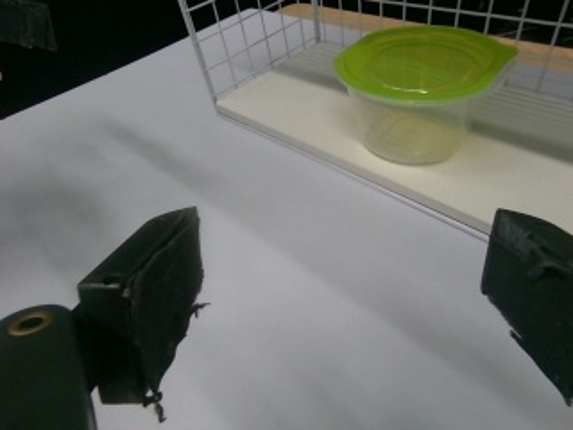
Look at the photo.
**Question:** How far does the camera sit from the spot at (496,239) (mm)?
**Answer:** 87 mm

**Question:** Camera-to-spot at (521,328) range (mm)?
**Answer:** 79 mm

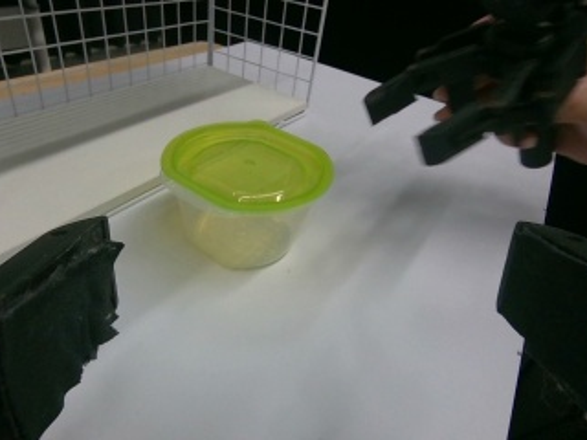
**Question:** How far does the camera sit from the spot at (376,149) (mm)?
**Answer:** 432 mm

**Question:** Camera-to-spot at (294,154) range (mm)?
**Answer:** 273 mm

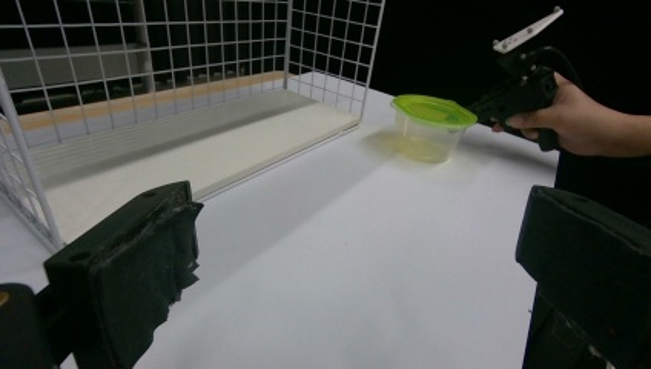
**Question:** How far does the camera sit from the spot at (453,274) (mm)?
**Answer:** 268 mm

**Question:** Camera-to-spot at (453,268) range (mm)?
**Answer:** 274 mm

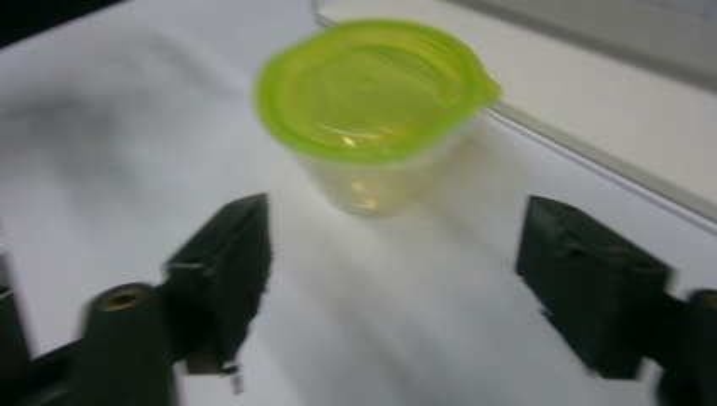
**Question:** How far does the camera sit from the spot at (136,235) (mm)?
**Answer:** 207 mm

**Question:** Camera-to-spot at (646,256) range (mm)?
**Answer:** 65 mm

